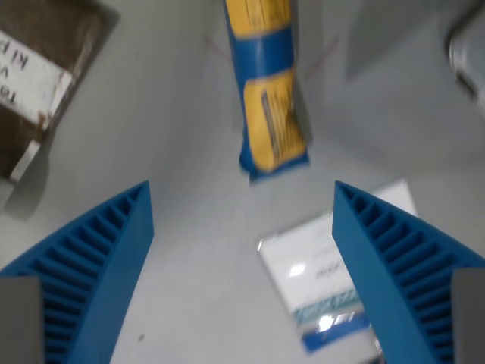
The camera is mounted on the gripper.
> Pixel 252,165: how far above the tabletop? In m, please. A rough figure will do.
0.03 m
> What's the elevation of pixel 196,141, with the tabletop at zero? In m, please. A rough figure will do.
0.00 m
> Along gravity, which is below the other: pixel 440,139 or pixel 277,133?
pixel 440,139
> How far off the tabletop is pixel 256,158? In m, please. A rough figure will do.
0.03 m
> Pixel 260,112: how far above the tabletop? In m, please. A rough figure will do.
0.03 m
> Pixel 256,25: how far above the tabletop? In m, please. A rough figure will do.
0.03 m
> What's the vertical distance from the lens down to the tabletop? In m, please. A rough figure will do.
0.27 m
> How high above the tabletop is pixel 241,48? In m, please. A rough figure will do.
0.03 m
